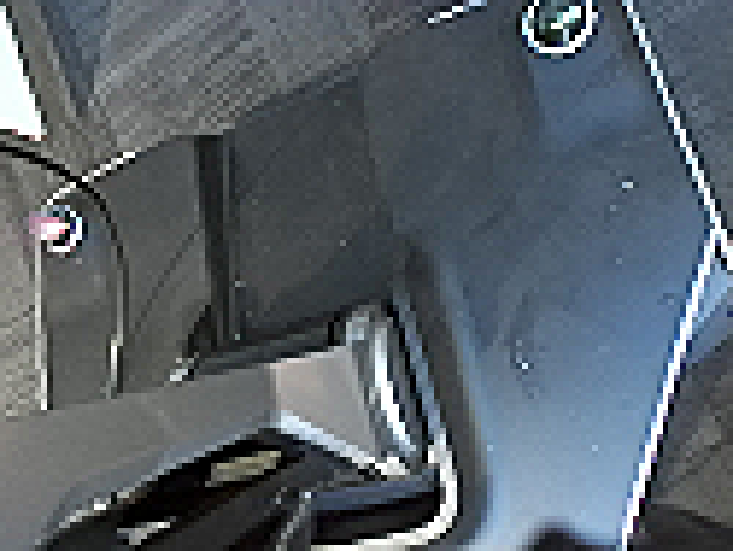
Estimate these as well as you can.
Tell me the distance between the camera and the surface at 448,278. [metres]
Answer: 0.411 m or so.
Tell me the distance between the camera and the surface at 313,61. [metres]
Answer: 0.788 m or so.
Tell me the distance between the camera and the surface at 642,213. [metres]
Answer: 0.362 m or so.
Tell me the distance between the camera and the surface at 401,518. [metres]
Answer: 0.384 m or so.
Tell me the distance between the camera and the surface at 606,249. [metres]
Answer: 0.368 m or so.
Tell me the distance between the camera and the surface at 219,172. [metres]
Answer: 0.558 m or so.
distance camera the surface at 102,331
[metres]
Answer: 0.544 m from the camera.
